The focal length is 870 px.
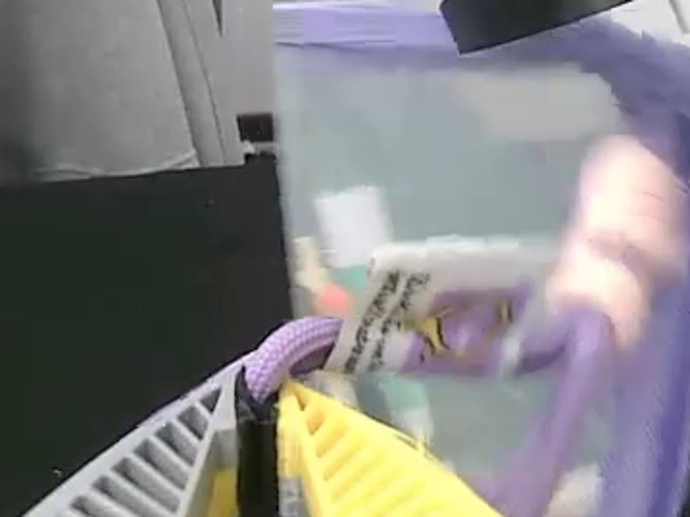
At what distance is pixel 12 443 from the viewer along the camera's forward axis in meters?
0.401

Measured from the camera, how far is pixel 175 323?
0.479 metres

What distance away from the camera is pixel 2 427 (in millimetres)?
408

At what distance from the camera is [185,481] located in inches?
4.41

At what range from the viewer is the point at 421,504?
101mm

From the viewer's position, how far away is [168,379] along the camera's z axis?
1.453 feet

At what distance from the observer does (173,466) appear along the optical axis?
113 millimetres

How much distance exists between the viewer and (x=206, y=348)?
1.521ft

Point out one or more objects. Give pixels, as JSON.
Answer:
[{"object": "braided purple cord", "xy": [308, 344]}, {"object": "pouch", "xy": [502, 162]}]
